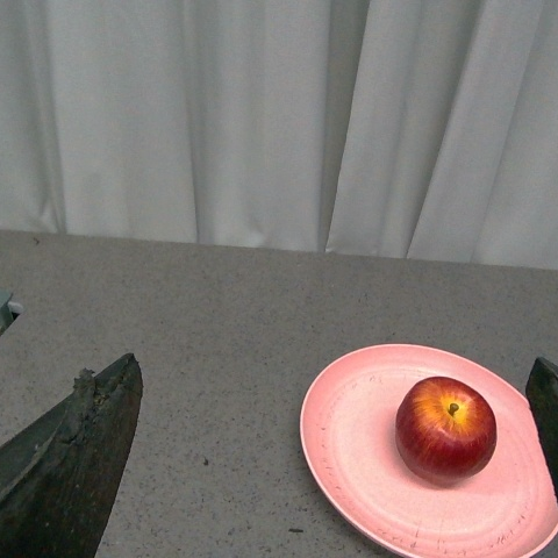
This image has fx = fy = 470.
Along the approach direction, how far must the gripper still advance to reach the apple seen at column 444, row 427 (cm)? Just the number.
17.7
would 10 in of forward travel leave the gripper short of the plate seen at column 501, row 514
No.
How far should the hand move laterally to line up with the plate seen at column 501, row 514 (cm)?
right 16.2
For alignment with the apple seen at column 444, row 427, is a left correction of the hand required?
No.
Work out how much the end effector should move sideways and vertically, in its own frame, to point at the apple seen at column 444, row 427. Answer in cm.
right 11.2, down 20.7
